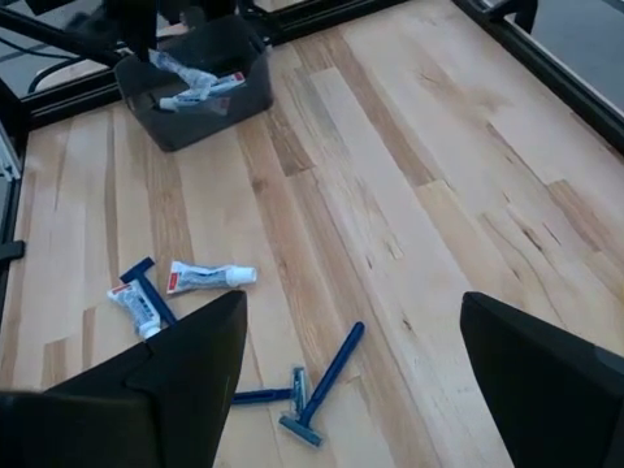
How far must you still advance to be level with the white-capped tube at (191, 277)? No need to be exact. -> 13 in.
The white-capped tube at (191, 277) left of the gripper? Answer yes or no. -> Yes.
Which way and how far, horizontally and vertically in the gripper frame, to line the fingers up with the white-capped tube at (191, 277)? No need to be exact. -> 6 in to the left, 6 in down.
